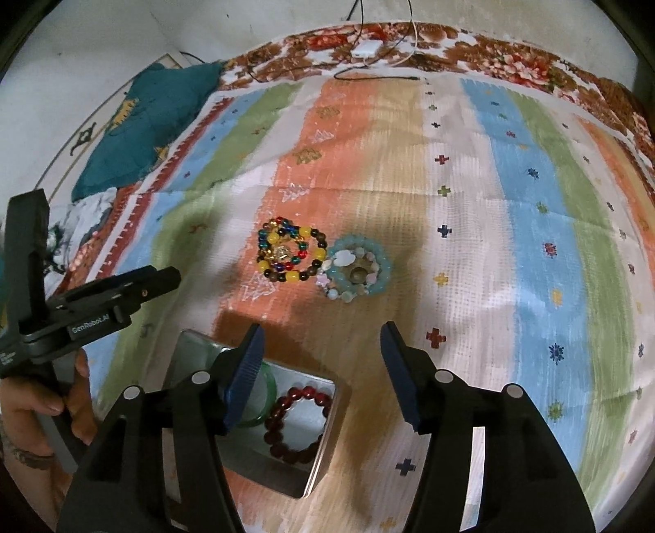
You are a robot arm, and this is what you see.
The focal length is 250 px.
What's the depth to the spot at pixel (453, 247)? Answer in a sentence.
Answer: Its depth is about 23.8 cm.
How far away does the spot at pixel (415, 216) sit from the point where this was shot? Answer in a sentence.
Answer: The depth is 26.4 cm.
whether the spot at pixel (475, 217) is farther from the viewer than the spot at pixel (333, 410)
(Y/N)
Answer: Y
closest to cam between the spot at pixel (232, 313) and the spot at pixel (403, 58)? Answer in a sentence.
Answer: The spot at pixel (232, 313) is closer to the camera.
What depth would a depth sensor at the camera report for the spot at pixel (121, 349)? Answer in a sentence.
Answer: It's roughly 26.3 cm from the lens.
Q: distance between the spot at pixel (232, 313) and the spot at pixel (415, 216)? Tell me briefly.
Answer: Straight line: 22.8 cm.
